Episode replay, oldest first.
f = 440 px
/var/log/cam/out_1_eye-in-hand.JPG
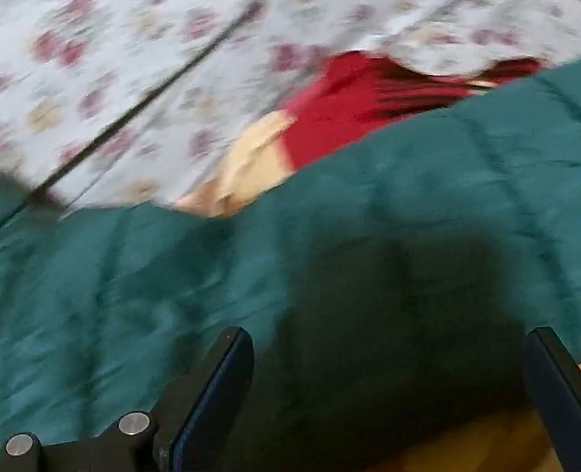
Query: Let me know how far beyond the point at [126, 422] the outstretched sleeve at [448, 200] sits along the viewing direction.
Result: About 9.3 centimetres.
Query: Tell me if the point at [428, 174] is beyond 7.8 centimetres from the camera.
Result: Yes.
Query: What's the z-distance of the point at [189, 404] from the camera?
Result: About 8.3 centimetres.
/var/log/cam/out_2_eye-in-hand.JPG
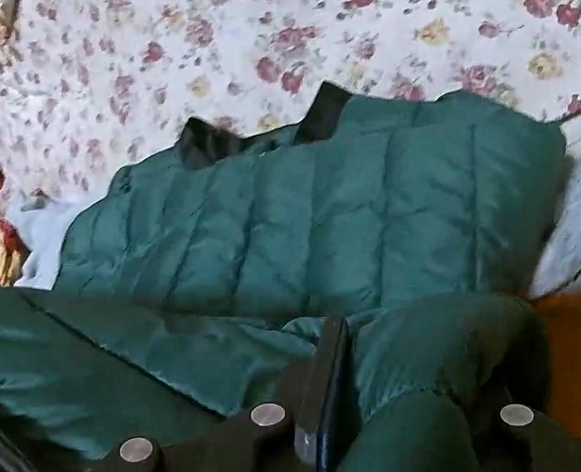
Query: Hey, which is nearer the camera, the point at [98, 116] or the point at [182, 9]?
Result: The point at [182, 9].
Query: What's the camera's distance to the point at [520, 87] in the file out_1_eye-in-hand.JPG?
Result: About 18.6 centimetres.
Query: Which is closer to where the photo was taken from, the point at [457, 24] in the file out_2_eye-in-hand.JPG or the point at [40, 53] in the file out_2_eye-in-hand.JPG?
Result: The point at [457, 24] in the file out_2_eye-in-hand.JPG.
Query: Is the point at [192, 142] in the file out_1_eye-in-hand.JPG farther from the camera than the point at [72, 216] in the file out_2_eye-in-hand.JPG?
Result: No.
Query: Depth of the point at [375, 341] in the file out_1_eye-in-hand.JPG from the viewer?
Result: About 15.1 centimetres.
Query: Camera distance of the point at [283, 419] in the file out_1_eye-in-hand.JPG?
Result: About 14.7 centimetres.
